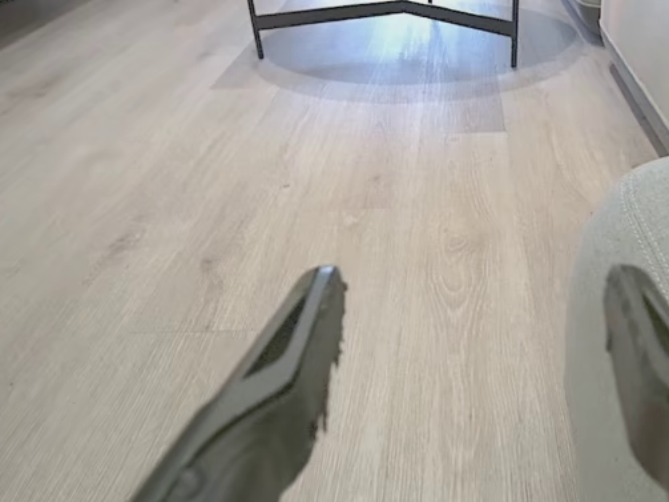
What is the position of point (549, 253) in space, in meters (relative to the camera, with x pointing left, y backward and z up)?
(-0.324, -0.963, -0.007)

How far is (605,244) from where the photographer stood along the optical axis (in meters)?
0.466

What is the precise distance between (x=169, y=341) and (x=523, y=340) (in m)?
0.464

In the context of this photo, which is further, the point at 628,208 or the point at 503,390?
the point at 503,390

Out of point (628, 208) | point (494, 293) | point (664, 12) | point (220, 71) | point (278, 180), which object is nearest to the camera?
point (628, 208)

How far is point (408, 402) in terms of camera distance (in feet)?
2.558

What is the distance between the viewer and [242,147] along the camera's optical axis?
142.7 centimetres

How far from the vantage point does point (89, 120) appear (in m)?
1.666

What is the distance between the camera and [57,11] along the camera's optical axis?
8.679 ft

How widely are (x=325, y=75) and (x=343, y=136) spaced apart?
405 mm

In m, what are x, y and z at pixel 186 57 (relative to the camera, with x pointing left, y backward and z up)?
(0.424, -1.992, 0.566)

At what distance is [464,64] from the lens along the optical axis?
1.689 m

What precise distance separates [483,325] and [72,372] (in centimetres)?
52.3

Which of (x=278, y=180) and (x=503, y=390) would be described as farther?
(x=278, y=180)

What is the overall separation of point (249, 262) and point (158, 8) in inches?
71.62

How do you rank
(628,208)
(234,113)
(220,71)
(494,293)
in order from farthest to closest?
(220,71)
(234,113)
(494,293)
(628,208)

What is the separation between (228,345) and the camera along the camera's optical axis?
35.96 inches

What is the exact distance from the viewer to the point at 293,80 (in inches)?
68.40

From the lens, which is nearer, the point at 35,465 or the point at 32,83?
the point at 35,465

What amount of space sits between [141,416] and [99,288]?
29.8 cm

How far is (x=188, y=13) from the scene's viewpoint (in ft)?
8.003

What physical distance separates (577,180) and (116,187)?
872mm

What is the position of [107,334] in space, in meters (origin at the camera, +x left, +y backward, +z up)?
(0.298, -0.982, -0.109)
